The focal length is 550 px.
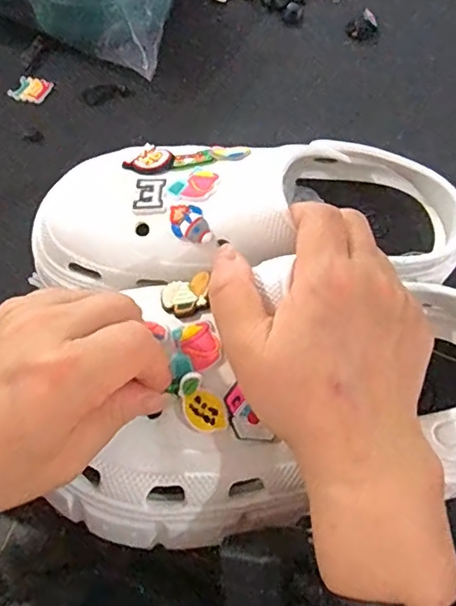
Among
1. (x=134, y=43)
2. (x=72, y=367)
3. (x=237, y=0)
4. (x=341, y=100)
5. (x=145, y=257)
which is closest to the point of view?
(x=72, y=367)

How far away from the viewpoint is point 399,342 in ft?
0.81

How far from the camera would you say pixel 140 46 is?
1.474 feet

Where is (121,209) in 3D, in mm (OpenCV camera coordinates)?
(-60, -53, 300)

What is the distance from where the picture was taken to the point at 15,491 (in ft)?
0.69

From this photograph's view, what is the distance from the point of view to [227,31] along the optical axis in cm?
52.6

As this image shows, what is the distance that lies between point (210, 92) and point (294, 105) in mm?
78

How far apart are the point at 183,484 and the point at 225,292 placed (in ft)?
0.30

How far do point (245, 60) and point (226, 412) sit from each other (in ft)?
1.24

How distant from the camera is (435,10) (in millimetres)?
583

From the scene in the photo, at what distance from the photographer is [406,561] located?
214mm

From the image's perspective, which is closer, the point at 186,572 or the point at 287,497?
the point at 287,497

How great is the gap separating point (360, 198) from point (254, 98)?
0.601 ft

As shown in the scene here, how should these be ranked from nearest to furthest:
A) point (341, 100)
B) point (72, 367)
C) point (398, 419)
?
1. point (72, 367)
2. point (398, 419)
3. point (341, 100)

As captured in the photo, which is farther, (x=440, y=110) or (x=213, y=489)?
(x=440, y=110)

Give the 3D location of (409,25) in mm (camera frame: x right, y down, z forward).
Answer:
(193, -296, 565)

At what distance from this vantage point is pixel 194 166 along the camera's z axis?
31.7 centimetres

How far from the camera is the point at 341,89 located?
50.5cm

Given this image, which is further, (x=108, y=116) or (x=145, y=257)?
(x=108, y=116)

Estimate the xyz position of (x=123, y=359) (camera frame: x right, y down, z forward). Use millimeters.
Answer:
(-41, 21, 212)

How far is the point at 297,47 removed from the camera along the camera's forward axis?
1.732 ft

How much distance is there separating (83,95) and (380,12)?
33.9cm

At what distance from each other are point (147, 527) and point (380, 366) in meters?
0.13
